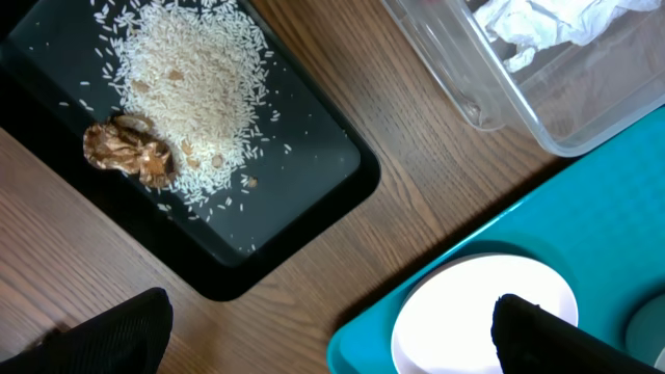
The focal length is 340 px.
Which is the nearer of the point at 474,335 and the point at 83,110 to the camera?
the point at 83,110

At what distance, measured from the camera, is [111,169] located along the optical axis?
28.1 cm

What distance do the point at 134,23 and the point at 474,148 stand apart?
288mm

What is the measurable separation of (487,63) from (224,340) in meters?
0.345

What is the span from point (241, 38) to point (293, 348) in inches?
11.99

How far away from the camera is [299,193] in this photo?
0.300 metres

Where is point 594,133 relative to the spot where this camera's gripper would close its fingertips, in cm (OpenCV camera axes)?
(14.6, -6.4, 9.1)

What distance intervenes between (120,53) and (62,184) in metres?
0.126

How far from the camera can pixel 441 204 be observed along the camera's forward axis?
0.311 m

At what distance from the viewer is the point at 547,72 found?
273mm

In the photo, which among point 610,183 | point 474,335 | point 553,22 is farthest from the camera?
point 474,335

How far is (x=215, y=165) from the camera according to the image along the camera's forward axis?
0.938 ft

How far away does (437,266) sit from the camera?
0.328m

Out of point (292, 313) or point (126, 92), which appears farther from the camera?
point (292, 313)

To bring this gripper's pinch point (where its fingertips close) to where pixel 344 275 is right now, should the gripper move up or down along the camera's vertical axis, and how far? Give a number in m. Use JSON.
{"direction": "down", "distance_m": 0.052}

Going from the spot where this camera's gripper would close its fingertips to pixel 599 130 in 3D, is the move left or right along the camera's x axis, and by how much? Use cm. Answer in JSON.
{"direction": "right", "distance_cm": 14.8}

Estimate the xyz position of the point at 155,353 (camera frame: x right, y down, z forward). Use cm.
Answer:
(-4.7, 4.3, 8.8)

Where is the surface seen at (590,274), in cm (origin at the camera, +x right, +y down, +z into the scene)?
(26.2, 8.8, 34.1)

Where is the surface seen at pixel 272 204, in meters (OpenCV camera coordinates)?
(-0.054, 0.014, 0.301)

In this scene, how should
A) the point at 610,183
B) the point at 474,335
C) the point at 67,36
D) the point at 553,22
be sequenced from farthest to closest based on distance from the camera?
1. the point at 474,335
2. the point at 610,183
3. the point at 67,36
4. the point at 553,22

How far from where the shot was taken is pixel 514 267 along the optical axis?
1.066 feet

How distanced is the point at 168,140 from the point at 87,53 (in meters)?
0.084

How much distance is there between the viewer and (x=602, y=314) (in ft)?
1.176

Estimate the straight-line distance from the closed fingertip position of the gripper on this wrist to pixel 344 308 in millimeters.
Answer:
265

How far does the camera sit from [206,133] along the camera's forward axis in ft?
0.904

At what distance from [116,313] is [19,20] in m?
0.291

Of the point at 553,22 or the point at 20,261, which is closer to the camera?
the point at 553,22
